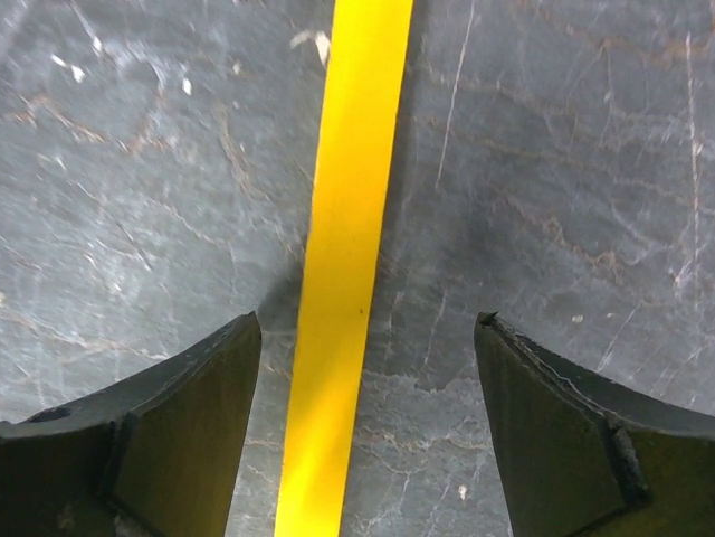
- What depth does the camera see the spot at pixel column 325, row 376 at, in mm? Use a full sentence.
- From the viewpoint of this photo, the spot at pixel column 325, row 376 is 158 millimeters away.
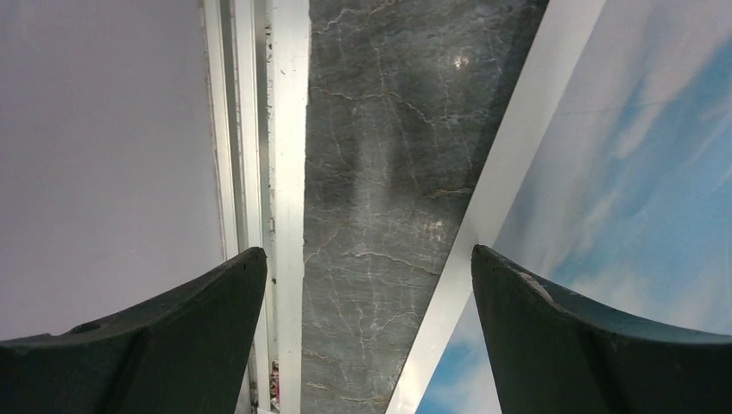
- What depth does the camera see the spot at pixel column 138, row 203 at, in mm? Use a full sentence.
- From the viewpoint of this photo, the spot at pixel column 138, row 203 is 192 millimeters away.
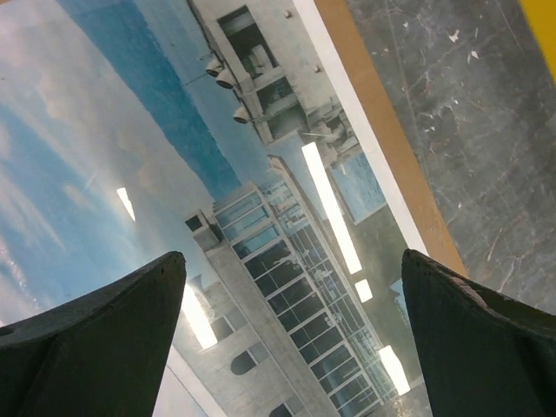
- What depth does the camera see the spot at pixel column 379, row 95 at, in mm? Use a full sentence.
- From the viewpoint of this photo, the spot at pixel column 379, row 95 is 286 millimeters away.
